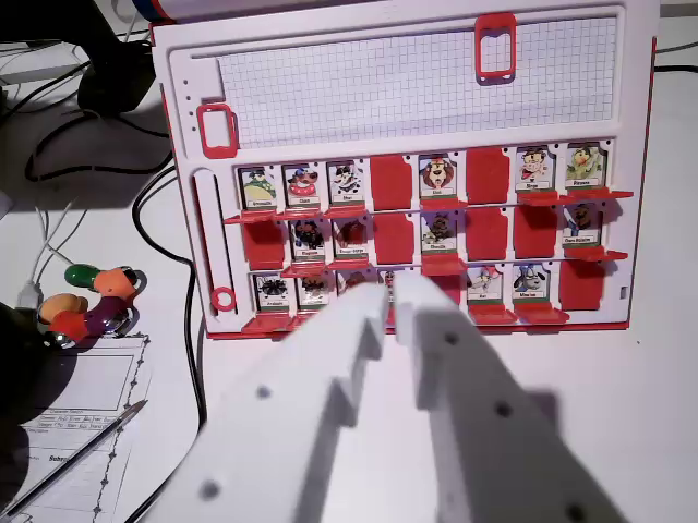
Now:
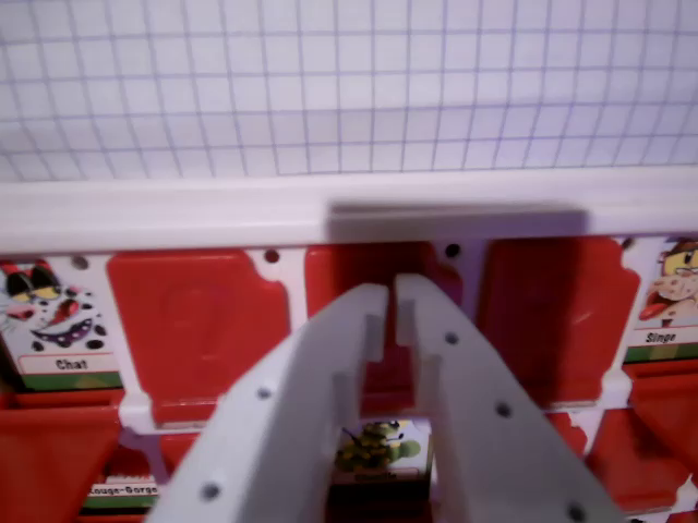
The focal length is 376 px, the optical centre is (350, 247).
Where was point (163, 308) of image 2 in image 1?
[380, 173]
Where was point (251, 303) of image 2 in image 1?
[402, 171]
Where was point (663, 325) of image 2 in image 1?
[531, 181]
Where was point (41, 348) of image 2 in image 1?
[339, 193]
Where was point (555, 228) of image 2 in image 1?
[481, 144]
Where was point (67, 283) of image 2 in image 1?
[351, 172]
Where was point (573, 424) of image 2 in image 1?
[502, 214]
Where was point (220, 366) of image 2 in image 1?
[392, 191]
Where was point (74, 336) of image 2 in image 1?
[349, 189]
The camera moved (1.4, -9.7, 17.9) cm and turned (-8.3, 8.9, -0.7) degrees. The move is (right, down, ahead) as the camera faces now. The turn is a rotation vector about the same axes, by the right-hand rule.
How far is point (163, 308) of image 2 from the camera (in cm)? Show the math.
In image 1: (380, 173)
Lens distortion: small
With the camera's turn undone = (380, 173) rotated by (8.3, -8.9, 0.7) degrees = (323, 114)
Parallax in y = 114 - 308 = -194 px
Pixels from centre = 114 - 247 = -133 px
Depth = (focal length × move down - pixels from centre × move ahead) / parallax = (376 × (-9.7) - (-133) × 17.9) / (-194) = (-3647.2 - (-2380.7)) / (-194) = -1266.5 / (-194) = 6.5 cm
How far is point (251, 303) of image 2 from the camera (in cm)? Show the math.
In image 1: (402, 171)
Lens distortion: small
With the camera's turn undone = (402, 171) rotated by (8.3, -8.9, 0.7) degrees = (345, 113)
Parallax in y = 113 - 303 = -190 px
Pixels from centre = 113 - 247 = -134 px
Depth = (focal length × move down - pixels from centre × move ahead) / parallax = (376 × (-9.7) - (-134) × 17.9) / (-190) = (-3647.2 - (-2398.6)) / (-190) = -1248.6 / (-190) = 6.6 cm
